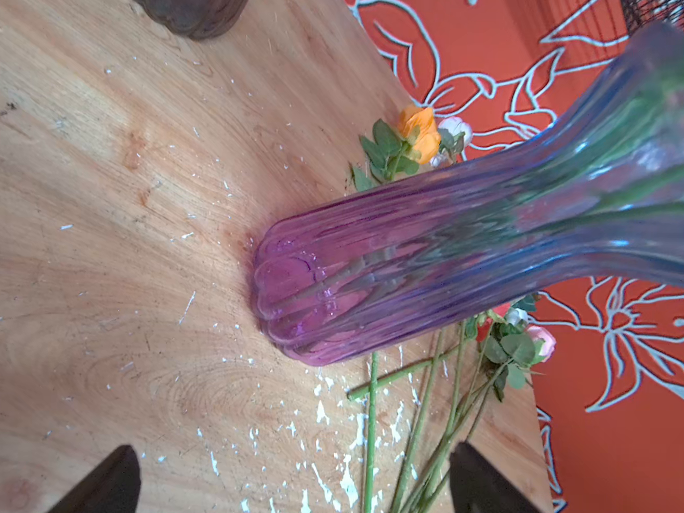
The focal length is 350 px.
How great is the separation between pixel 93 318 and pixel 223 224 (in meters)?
0.10

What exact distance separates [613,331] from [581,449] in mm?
225

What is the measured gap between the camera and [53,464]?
0.13 meters

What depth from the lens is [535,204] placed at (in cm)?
15.8

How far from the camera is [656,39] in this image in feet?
0.44

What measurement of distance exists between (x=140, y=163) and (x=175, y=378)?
121 millimetres

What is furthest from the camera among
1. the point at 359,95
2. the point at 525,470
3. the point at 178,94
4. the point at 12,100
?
the point at 525,470

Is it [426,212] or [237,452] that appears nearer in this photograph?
[426,212]

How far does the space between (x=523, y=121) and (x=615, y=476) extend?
602mm

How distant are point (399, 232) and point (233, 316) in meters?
0.12

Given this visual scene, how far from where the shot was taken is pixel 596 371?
761mm

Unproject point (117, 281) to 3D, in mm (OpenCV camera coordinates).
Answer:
(-120, 12, 170)

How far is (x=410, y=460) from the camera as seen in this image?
0.34 m

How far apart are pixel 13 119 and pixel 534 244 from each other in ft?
0.81

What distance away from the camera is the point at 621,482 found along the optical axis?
667 millimetres

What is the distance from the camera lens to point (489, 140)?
0.73m

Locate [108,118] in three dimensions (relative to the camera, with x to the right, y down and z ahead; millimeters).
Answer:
(-138, -76, 189)

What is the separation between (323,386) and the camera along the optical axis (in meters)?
0.27

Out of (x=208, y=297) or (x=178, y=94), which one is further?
(x=178, y=94)

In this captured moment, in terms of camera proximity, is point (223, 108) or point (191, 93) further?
point (223, 108)

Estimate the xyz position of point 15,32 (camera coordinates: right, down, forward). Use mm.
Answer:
(-170, -109, 160)

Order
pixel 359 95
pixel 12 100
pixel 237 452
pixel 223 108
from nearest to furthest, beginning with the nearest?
1. pixel 12 100
2. pixel 237 452
3. pixel 223 108
4. pixel 359 95

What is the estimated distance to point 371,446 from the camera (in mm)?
289
